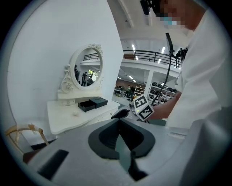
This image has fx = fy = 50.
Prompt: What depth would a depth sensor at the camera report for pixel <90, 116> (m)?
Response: 0.49

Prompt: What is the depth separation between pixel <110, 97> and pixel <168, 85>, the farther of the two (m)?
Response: 0.87

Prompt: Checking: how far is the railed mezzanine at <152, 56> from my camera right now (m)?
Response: 3.03

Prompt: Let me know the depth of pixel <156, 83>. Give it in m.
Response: 2.74

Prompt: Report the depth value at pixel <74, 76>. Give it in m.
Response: 0.56

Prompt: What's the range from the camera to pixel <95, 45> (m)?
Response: 0.65

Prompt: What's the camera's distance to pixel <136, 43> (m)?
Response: 3.33

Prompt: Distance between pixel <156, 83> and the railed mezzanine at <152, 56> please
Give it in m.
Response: 2.02

